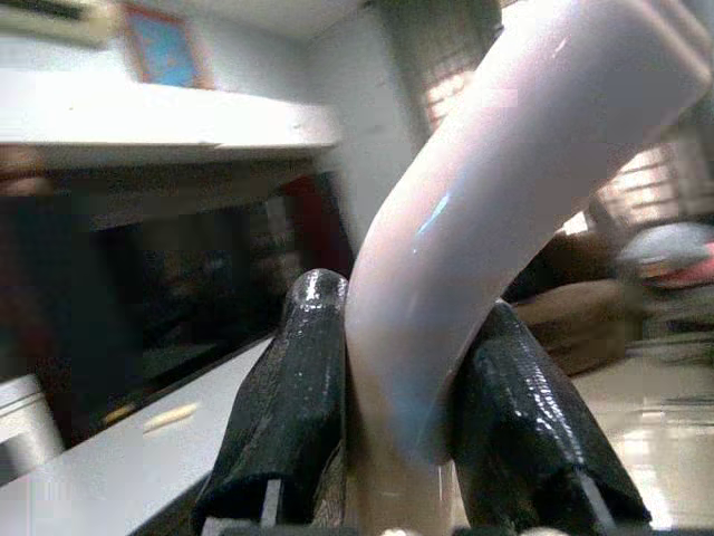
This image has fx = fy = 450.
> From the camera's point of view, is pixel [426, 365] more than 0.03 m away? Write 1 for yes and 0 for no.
1
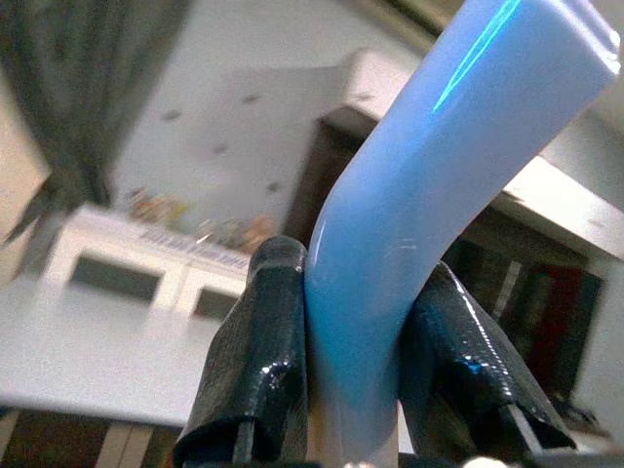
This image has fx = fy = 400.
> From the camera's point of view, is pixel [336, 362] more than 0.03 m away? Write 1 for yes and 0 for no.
1
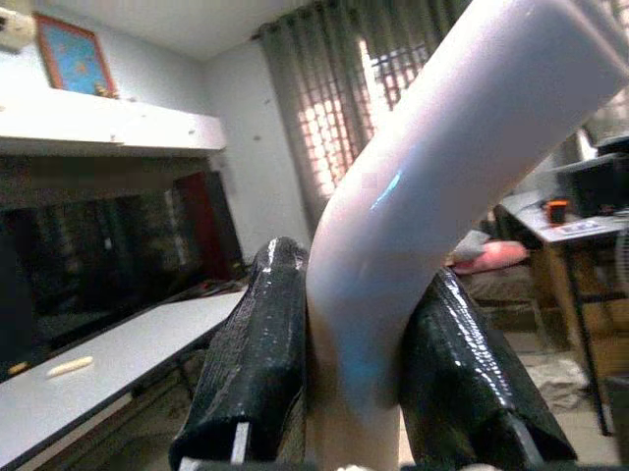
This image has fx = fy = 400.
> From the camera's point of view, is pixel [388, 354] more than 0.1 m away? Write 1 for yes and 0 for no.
0
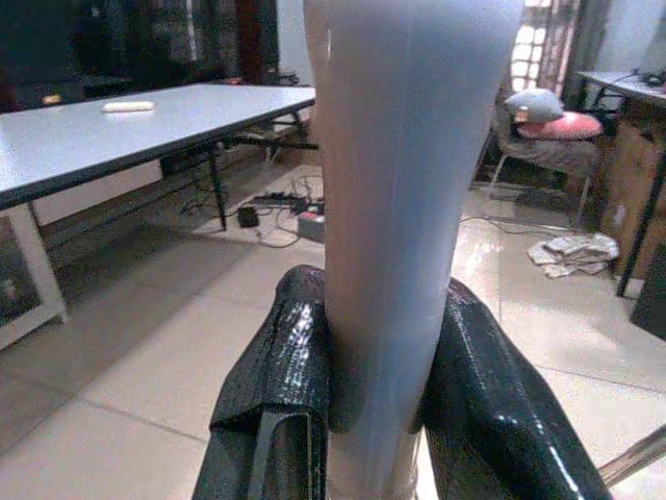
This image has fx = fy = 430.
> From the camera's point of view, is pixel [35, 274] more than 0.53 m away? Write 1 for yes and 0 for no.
1
